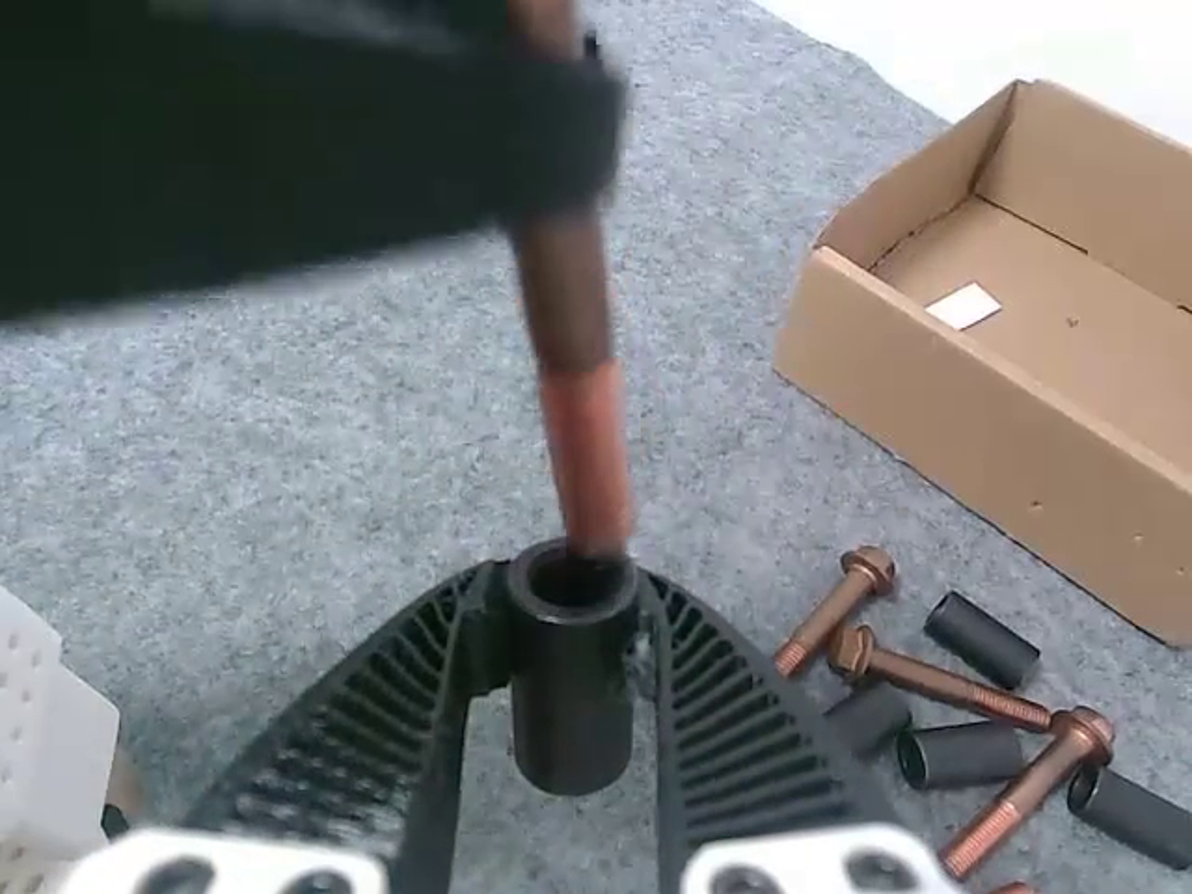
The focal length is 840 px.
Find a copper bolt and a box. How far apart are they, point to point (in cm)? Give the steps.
Copper bolt: at (866, 567), depth ≈ 30.0 cm
Box: at (1045, 410), depth ≈ 27.9 cm
Offset in the image plane ≈ 7.6 cm
Depth offset = 30.0 − 27.9 = 2.1 cm
Straight-line distance = √(offset in the image plane² + depth offset²) = √(7.6² + 2.1²) = 7.9 cm
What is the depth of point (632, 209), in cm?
41.7
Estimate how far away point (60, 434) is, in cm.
31.5
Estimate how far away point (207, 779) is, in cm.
25.4
